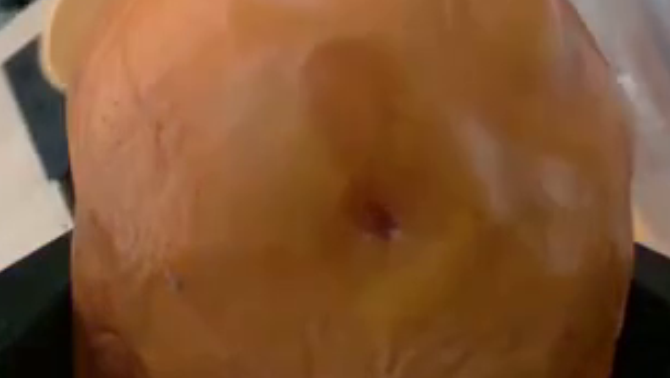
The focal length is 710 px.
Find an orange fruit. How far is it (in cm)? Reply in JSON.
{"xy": [350, 165], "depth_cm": 6.1}
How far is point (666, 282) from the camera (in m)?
0.077
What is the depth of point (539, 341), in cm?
6.4
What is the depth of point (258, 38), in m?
0.061
